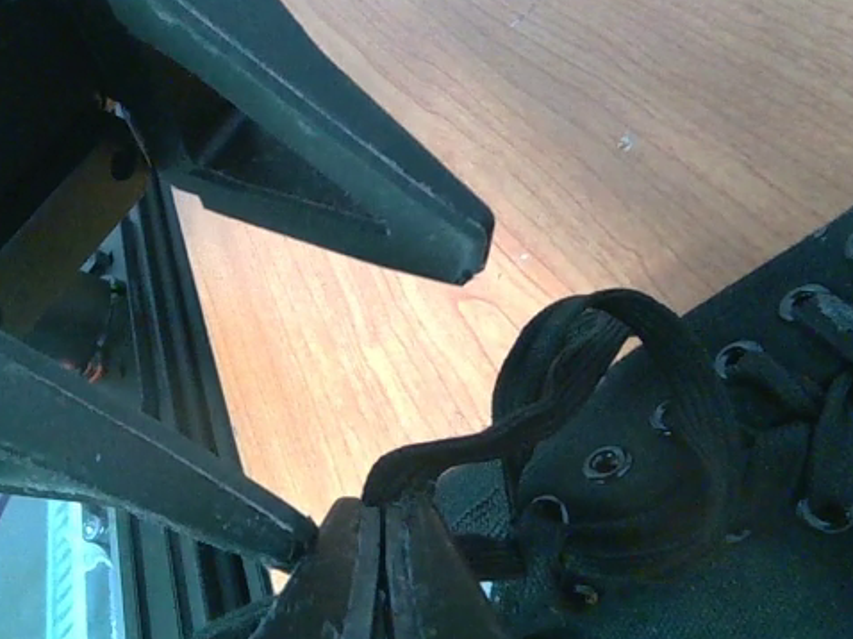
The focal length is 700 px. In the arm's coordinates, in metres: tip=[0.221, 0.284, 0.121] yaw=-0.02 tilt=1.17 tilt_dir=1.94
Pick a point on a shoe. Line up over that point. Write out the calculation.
Shoe: at (723, 520)
Going straight down, the gripper lands at: (381, 530)
Offset right in the picture ≈ 0.028 m
Offset up in the picture ≈ 0.008 m
Picture right, in the arm's axes = (cos(yaw), sin(yaw)) = (cos(-0.02), sin(-0.02)) = (1.000, -0.020)
Picture up, in the arm's axes = (-sin(yaw), cos(yaw)) = (0.020, 1.000)
Move = offset right × picture right + offset up × picture up = 0.028 × (1.000, -0.020) + 0.008 × (0.020, 1.000) = (0.028, 0.007) m
Target = tip + move = (0.221, 0.284) + (0.028, 0.007) = (0.249, 0.291) m
Distance to move = √(0.028² + 0.007²) = 0.029 m
Already lined up (within 0.02 m)? 0.029 ≥ 0.02, so no
